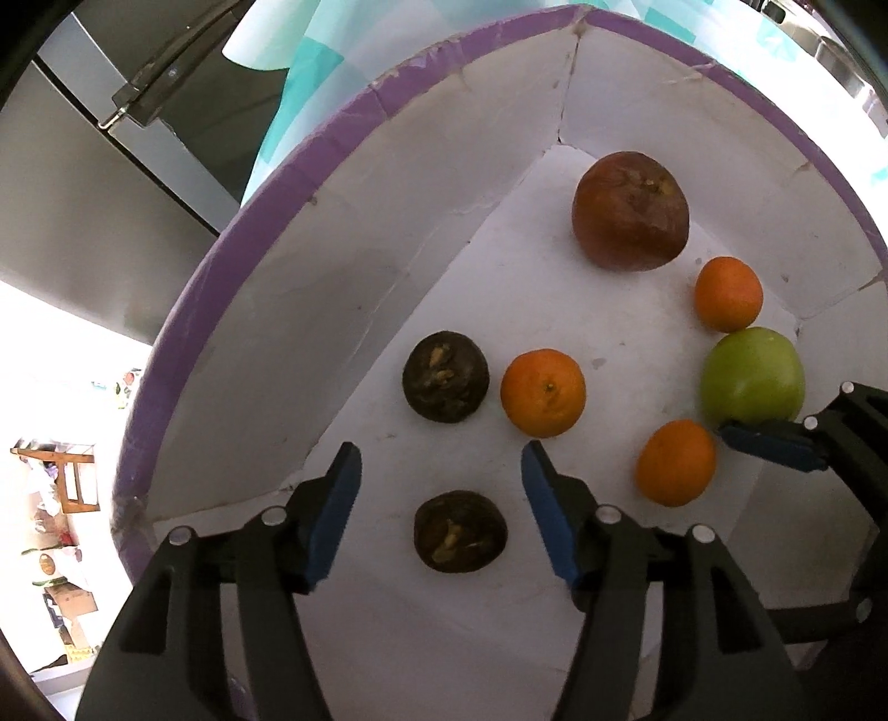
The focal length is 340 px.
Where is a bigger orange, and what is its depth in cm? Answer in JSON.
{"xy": [544, 384], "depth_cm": 13.3}
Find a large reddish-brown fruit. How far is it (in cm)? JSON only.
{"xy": [630, 206], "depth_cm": 12.6}
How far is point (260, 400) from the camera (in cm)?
11.0
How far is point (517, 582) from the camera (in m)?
0.14
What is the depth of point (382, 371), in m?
0.17
